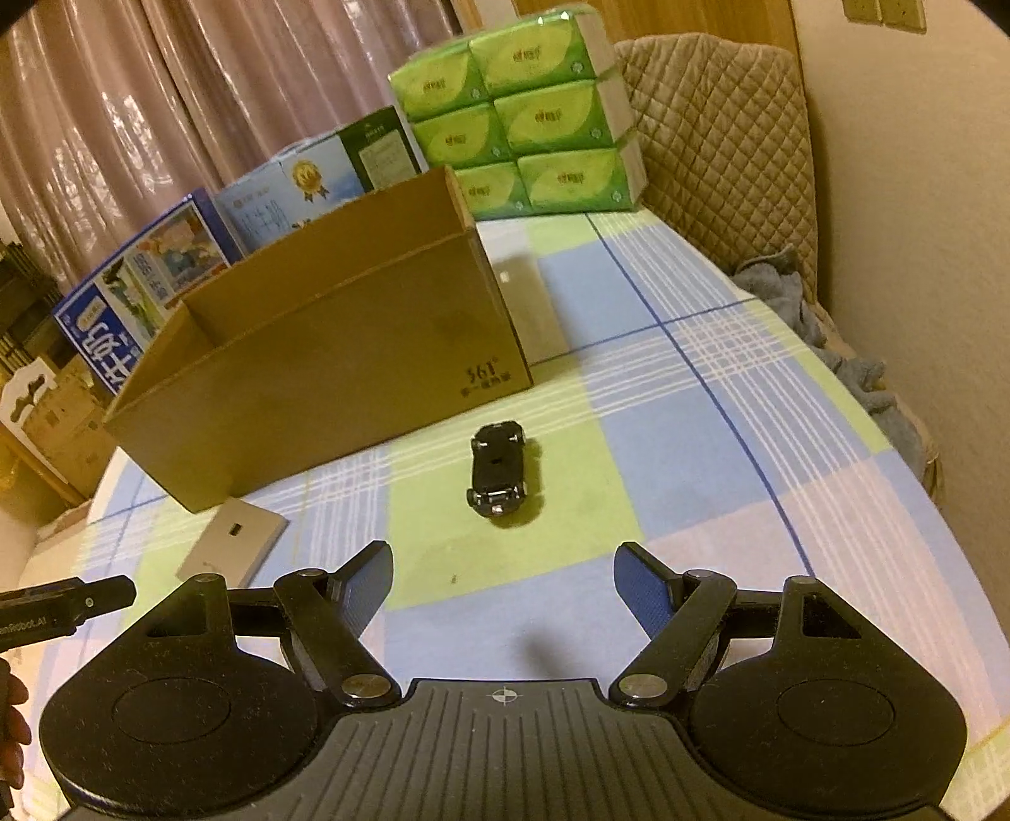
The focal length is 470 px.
In the real scene, the grey cloth at pixel (781, 287) and the black toy car at pixel (498, 469) are separated by 0.662 meters, point to point.
From the viewpoint of this photo, the grey cloth at pixel (781, 287) is 0.660 meters away.
The true width of the black toy car at pixel (498, 469) is 0.032 meters.
